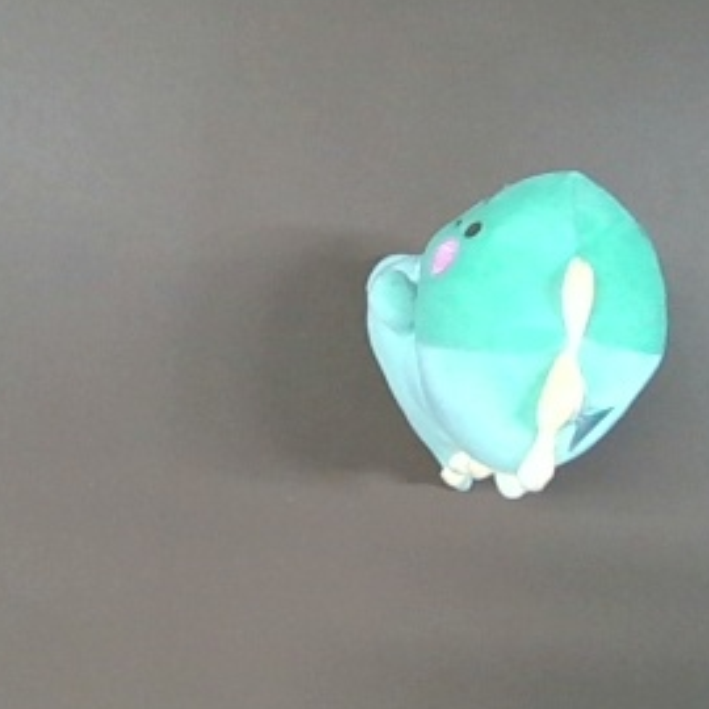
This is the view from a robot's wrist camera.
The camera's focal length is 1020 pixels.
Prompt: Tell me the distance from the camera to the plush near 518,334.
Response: 40.1 cm.

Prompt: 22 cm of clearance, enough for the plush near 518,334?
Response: Yes.

